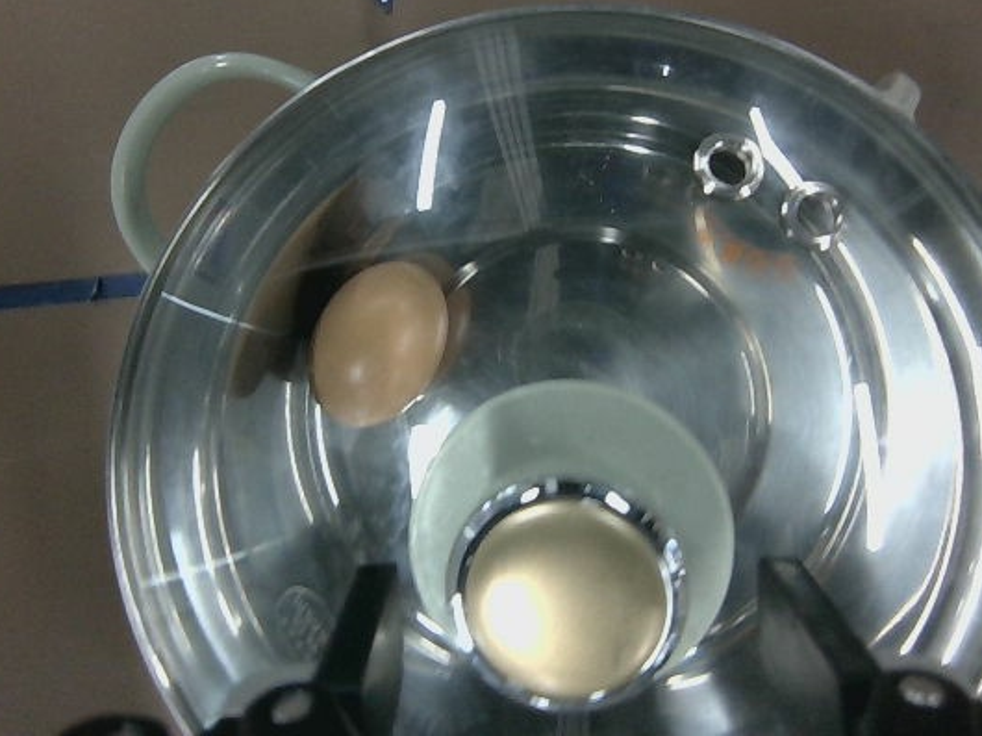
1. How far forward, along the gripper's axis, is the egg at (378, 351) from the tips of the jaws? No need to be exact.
122 mm.
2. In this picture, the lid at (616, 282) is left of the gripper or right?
Right.
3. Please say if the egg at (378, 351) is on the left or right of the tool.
Left.
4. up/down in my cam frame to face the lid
Up.
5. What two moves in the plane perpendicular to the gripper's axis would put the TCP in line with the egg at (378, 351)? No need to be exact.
Left: 55 mm / up: 25 mm.
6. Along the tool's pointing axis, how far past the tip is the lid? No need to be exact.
147 mm.
